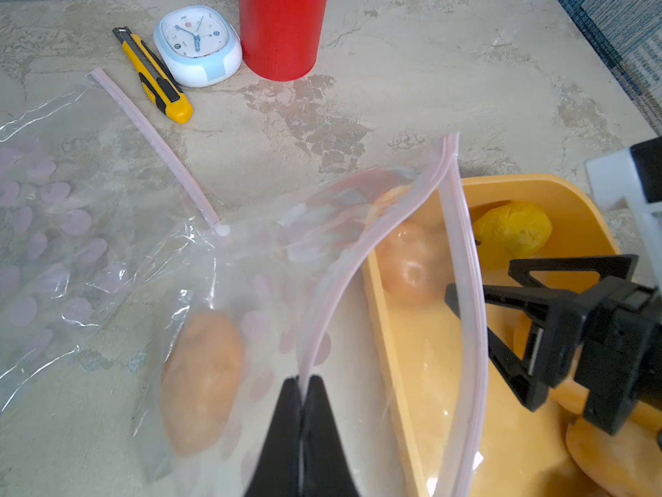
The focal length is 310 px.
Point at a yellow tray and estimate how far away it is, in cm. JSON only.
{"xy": [526, 470], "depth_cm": 27.7}
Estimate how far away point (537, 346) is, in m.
0.180
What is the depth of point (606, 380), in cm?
16.2
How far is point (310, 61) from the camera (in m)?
0.414
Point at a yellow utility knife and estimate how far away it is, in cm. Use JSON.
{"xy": [160, 84], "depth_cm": 36.8}
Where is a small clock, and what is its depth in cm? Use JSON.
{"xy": [196, 39], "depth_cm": 38.3}
